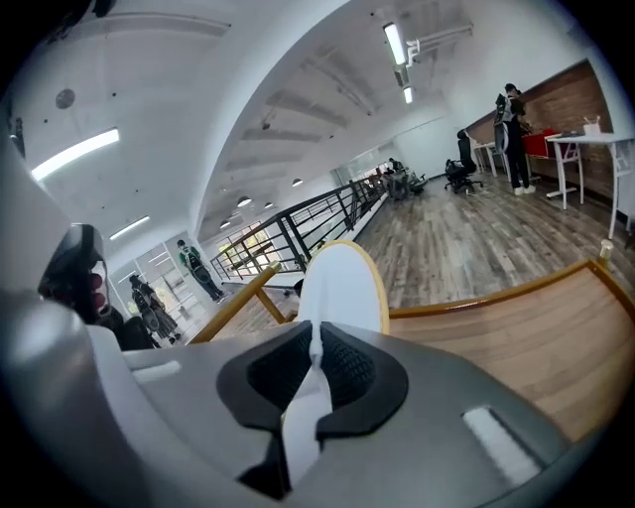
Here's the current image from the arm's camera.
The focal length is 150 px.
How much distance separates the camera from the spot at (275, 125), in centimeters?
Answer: Close to 338.8 centimeters.
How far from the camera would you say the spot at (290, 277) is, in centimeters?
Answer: That's 215.7 centimeters.
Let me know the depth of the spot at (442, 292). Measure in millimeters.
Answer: The spot at (442, 292) sits about 865 millimeters away.
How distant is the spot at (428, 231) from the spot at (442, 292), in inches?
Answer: I'd say 44.3 inches.
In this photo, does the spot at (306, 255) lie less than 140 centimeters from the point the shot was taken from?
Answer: Nope.
